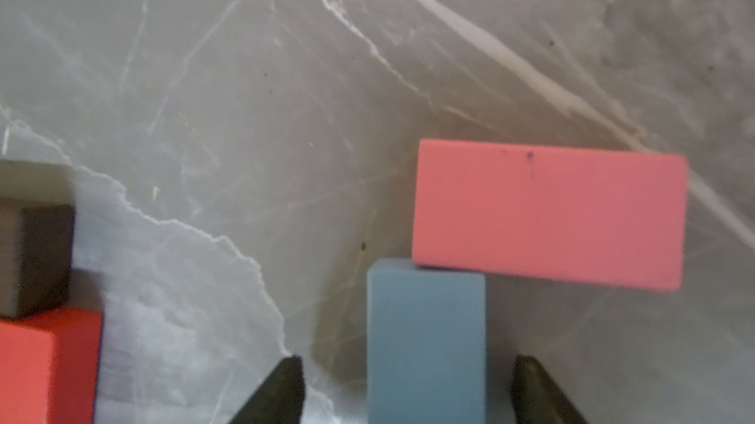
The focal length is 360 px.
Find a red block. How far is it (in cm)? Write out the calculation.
Position in the image: (519, 209)
Endpoints: (415, 205), (684, 223)
Size in the image = sqrt((684 - 415)**2 + (223 - 205)**2) = 270 px
Physical size ~ 6.0 cm
Distance = focal length * physical size / size in the image = 360 * 6.0 / 270 = 8.0 cm
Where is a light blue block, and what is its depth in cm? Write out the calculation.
Position in the image: (427, 307)
Endpoints: (368, 374), (485, 374)
Size in the image = 485 - 368 = 117 px
Physical size ~ 2.9 cm
Distance = focal length * physical size / size in the image = 360 * 2.9 / 117 = 8.9 cm
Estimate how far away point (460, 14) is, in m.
0.102
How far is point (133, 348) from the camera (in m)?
0.112
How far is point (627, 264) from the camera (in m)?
0.081
